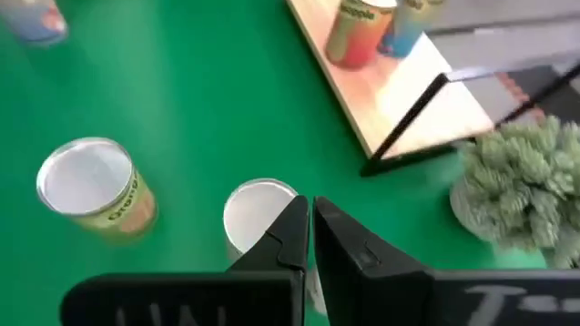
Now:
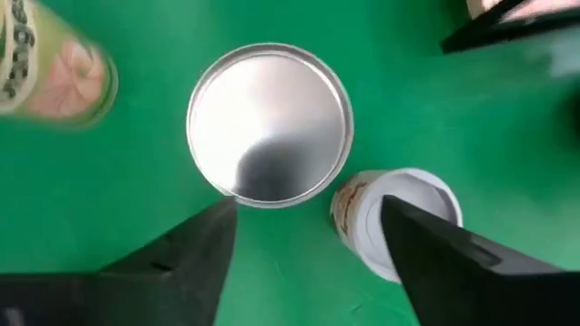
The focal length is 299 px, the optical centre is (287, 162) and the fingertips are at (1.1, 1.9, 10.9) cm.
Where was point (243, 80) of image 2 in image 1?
[254, 197]
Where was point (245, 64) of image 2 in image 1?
[251, 188]
